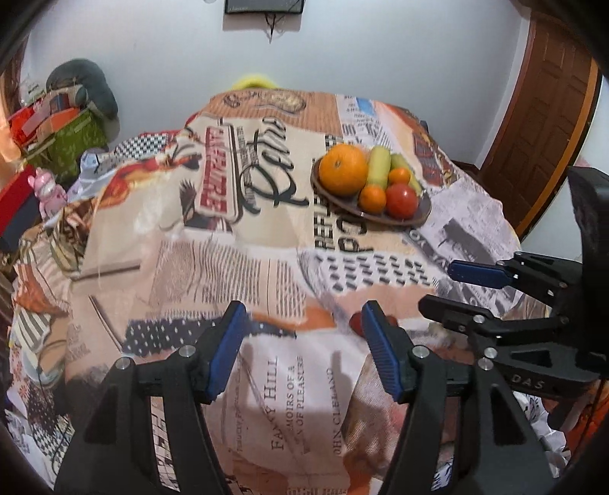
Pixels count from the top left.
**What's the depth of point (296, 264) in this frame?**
25.0 cm

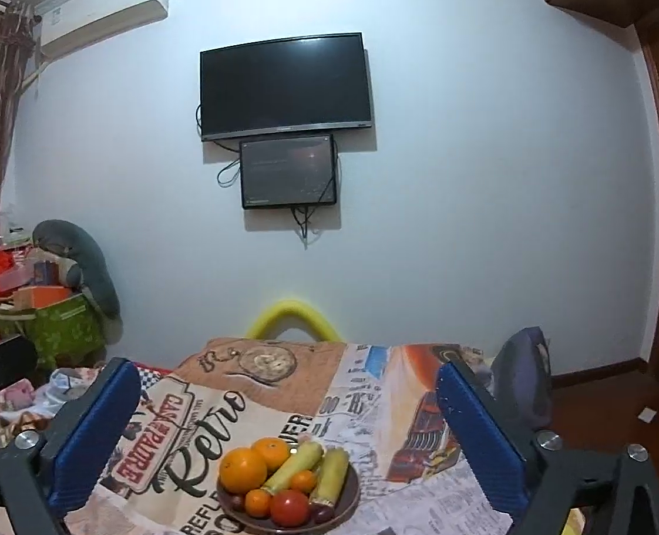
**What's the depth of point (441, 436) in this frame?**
54.9 cm

